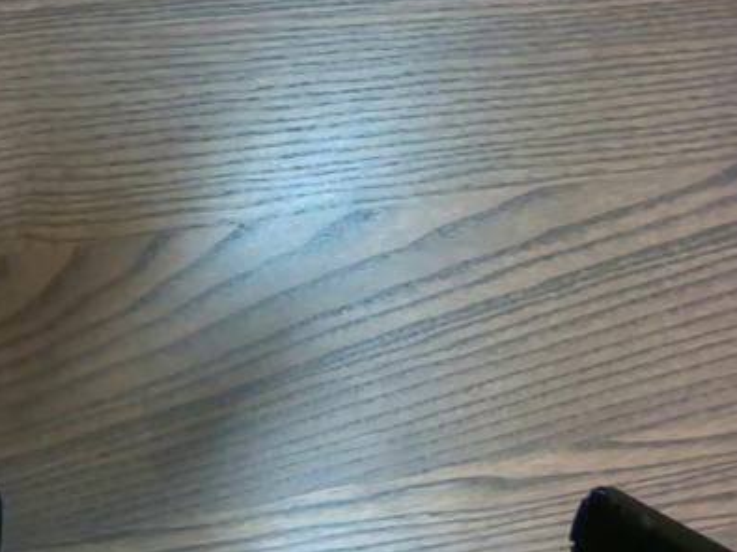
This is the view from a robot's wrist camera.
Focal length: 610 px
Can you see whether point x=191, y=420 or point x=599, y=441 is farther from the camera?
point x=599, y=441
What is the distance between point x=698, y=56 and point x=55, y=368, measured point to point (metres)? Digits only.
0.31
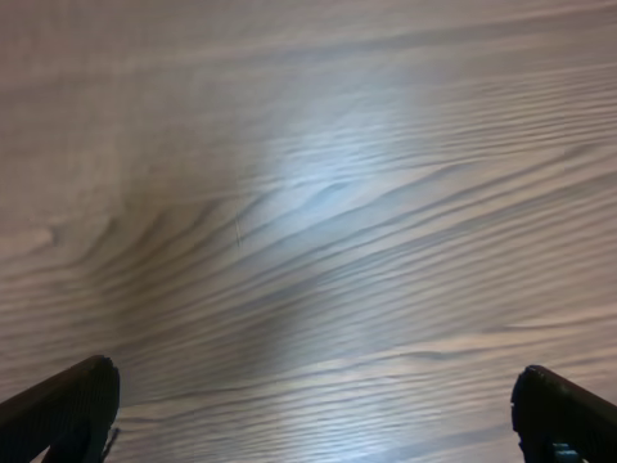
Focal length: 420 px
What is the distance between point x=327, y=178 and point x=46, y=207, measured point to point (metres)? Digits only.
0.17
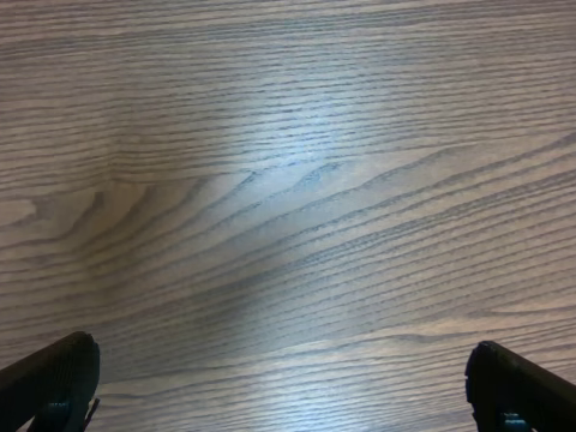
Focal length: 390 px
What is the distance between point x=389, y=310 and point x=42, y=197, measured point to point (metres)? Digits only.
0.23
